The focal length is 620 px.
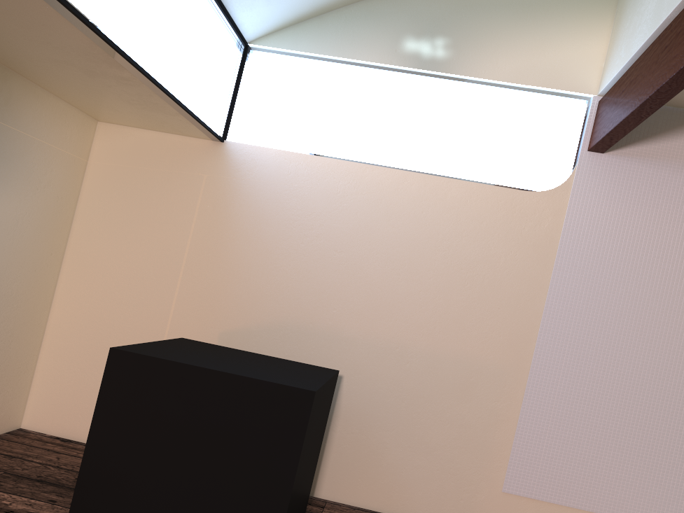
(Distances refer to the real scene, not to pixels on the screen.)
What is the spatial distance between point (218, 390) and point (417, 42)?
2366 millimetres

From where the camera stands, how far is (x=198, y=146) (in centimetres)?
375

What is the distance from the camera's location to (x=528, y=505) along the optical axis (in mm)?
3378

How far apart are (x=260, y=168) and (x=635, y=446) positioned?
2.62 metres

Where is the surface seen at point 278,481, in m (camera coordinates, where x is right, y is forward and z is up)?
(-0.25, 2.42, -0.89)

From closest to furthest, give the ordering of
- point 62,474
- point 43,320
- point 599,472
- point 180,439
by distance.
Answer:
1. point 180,439
2. point 62,474
3. point 599,472
4. point 43,320

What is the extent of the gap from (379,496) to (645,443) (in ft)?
4.88

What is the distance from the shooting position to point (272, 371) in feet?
8.91

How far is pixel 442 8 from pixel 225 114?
1.43 metres

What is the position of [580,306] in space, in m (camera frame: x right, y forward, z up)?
(1.31, 3.40, -0.27)

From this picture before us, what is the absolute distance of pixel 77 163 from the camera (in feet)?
12.2

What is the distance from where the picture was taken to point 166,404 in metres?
2.48

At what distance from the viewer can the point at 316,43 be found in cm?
376

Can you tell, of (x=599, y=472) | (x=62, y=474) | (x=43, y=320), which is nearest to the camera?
(x=62, y=474)

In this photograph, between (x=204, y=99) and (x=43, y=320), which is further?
(x=43, y=320)

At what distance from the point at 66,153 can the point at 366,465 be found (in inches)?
97.4

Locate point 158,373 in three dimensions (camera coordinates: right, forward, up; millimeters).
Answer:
(-742, 2495, -473)

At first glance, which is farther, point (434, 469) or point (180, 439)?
point (434, 469)

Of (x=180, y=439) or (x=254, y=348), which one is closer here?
(x=180, y=439)

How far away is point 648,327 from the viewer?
3.35m

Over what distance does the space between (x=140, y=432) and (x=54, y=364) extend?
5.02 ft

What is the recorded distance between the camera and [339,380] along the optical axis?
3.52 metres

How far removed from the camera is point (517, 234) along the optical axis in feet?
11.4
